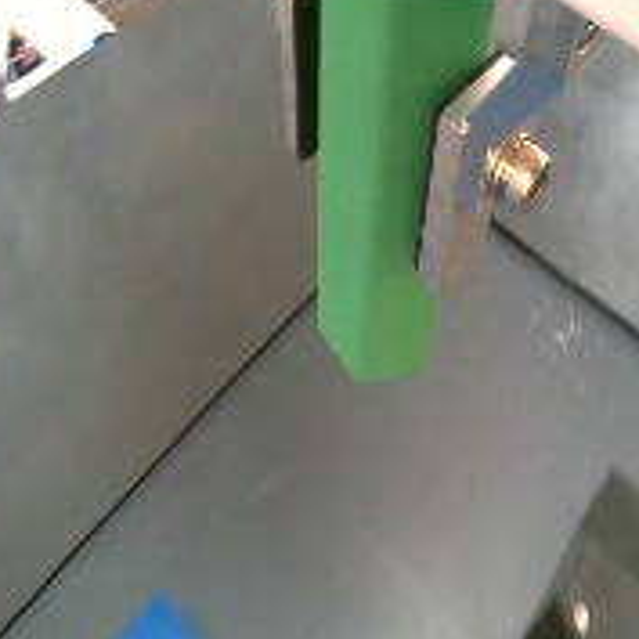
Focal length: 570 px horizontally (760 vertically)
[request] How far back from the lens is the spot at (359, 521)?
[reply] 40.2 centimeters
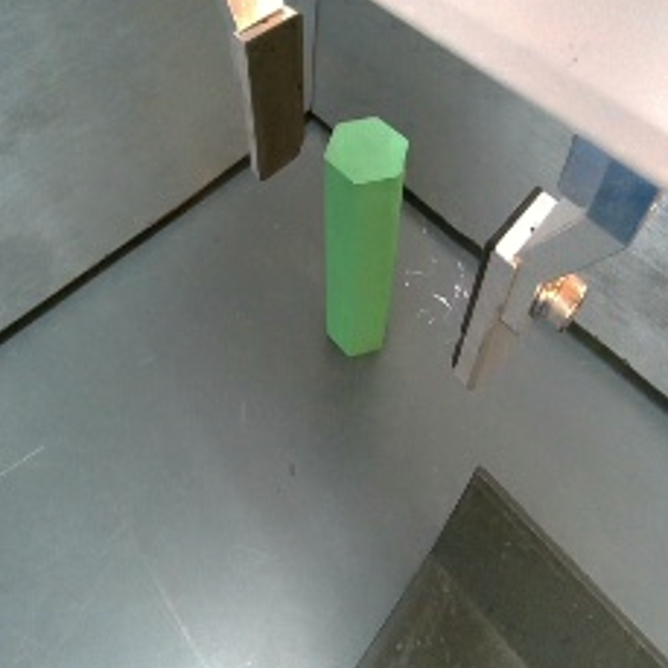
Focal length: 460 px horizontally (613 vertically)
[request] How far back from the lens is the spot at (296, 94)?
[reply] 14.1 centimeters
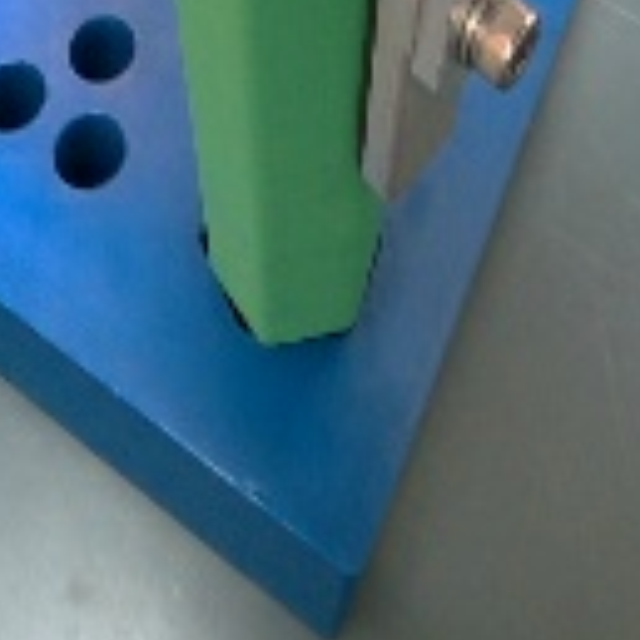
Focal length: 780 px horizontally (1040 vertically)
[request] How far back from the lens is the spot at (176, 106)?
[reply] 20.1 centimeters
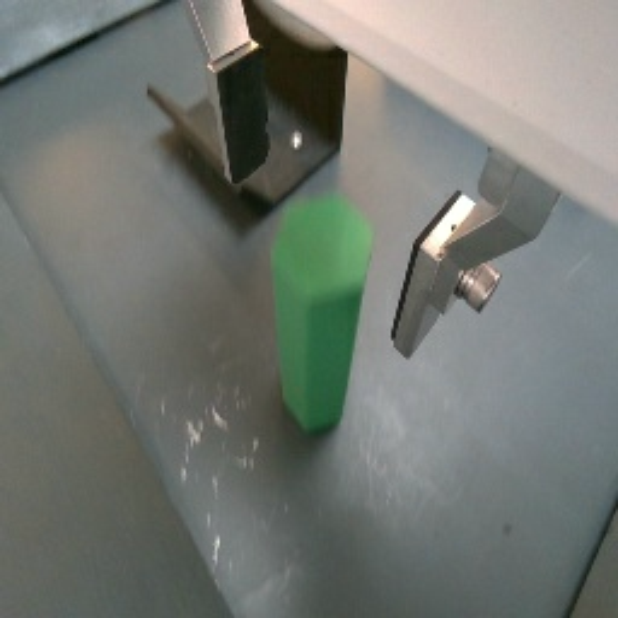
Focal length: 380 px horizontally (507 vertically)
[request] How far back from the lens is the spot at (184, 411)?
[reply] 22.3 centimeters
